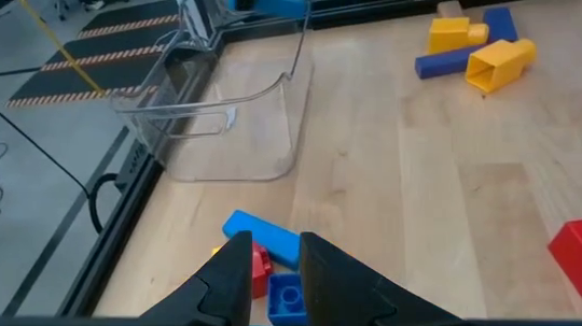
Compute the x-y correction (gripper frame, no approach) needed to point the gripper at the blue block at (x=288, y=315). Reply in plain English.
I'd say 1.8 cm right and 10.6 cm down.
Do we move right or left to line up with the red block at (x=568, y=246)? Reply in plain English.
Should be right.
Is the blue block at (x=288, y=315) beyond where the jaws end up after a 15 cm advance along their pointing direction? Answer yes or no.
no
Question for the scene: gripper goes 20 cm ahead in its facing direction — is the red block at (x=568, y=246) still beyond it? Answer yes or no.
no
